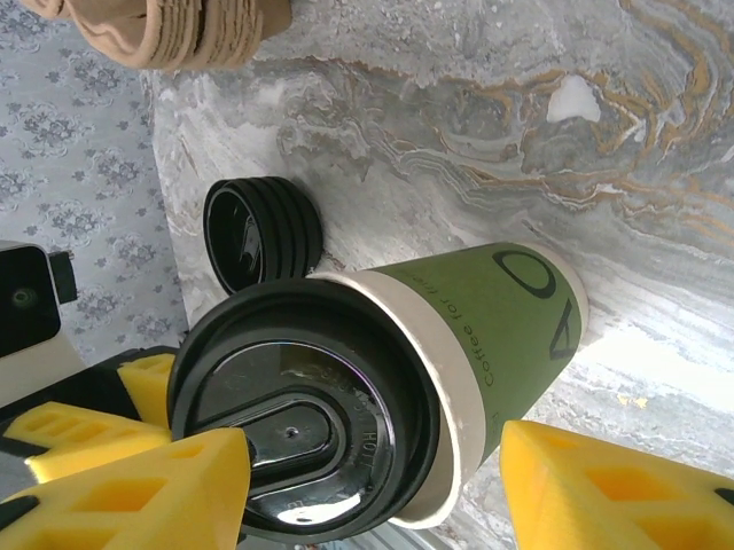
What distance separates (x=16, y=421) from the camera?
15.2 centimetres

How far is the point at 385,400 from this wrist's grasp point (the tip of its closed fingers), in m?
0.022

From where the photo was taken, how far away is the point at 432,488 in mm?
136

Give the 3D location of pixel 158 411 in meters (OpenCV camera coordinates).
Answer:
(-0.083, 0.054, 0.177)

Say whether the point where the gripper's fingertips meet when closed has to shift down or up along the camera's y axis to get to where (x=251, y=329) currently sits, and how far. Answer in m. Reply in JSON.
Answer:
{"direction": "up", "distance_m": 0.021}

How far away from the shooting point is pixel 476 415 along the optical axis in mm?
119

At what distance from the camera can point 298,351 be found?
4.68 inches

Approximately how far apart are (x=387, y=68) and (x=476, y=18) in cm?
5.9

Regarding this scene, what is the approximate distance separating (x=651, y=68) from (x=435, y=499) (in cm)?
16.1

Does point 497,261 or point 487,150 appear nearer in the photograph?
point 497,261

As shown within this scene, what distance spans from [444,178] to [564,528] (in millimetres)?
190

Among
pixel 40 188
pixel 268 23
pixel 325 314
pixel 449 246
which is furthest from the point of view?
pixel 40 188

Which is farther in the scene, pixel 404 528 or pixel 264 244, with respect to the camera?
pixel 404 528

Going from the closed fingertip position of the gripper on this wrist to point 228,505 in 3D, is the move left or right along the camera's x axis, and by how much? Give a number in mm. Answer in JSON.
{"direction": "left", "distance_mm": 27}

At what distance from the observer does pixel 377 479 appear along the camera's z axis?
117 mm

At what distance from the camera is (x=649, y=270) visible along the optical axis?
0.563 feet

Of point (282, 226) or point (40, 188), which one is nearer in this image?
point (282, 226)

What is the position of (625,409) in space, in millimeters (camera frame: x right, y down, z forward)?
(112, 58, 193)

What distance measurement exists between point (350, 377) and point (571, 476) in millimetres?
60

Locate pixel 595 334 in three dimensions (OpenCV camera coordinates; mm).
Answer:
(99, 26, 194)

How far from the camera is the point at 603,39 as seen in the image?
0.534ft

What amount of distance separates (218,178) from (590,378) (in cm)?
36.9

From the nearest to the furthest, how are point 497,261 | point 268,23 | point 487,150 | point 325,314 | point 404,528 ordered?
point 325,314
point 497,261
point 487,150
point 268,23
point 404,528

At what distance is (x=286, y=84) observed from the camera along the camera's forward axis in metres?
0.315

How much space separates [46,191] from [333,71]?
1.518 feet

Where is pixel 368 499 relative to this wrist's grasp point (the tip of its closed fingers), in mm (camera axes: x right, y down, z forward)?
(-1, 24, 25)

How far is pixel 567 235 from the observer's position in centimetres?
19.2
